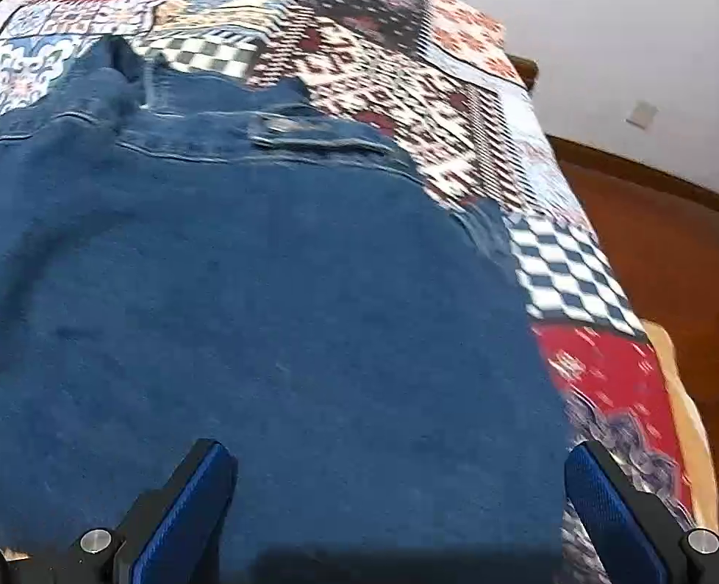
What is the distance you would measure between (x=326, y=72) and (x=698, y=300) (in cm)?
118.0

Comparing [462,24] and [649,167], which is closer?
[462,24]

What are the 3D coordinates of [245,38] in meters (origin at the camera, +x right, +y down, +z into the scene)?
(-0.107, -0.232, 0.360)

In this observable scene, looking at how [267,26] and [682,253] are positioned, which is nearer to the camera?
[267,26]

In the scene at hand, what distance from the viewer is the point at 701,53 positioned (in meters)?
0.98

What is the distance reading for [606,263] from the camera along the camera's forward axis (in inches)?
10.93

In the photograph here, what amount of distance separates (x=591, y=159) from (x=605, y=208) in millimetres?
250

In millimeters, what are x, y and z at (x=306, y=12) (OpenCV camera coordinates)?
(-59, -288, 401)

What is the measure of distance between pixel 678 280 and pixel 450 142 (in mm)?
1075

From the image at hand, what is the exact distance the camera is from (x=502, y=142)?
1.271ft

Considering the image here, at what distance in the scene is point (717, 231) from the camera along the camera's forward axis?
1250 mm

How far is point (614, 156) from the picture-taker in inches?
53.64

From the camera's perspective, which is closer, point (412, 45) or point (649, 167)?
point (412, 45)

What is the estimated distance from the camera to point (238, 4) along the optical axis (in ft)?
1.31

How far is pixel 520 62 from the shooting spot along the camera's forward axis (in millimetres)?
634

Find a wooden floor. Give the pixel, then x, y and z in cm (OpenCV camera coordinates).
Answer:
(689, 253), at (102.1, -14.0, 114.1)

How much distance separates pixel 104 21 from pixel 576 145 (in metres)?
1.41

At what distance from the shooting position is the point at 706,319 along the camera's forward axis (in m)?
0.98
